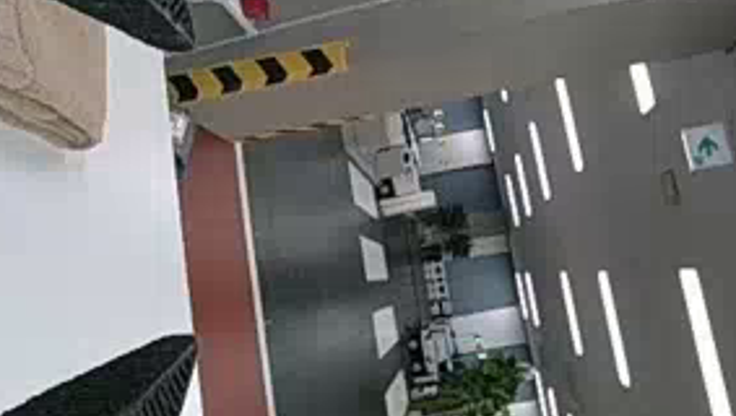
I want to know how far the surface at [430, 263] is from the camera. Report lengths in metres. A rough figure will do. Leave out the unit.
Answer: 10.3
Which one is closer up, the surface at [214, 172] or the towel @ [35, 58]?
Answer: towel @ [35, 58]
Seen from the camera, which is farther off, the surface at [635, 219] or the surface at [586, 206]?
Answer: surface at [586, 206]
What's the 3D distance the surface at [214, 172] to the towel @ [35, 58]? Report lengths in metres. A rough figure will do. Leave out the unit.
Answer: 2.7
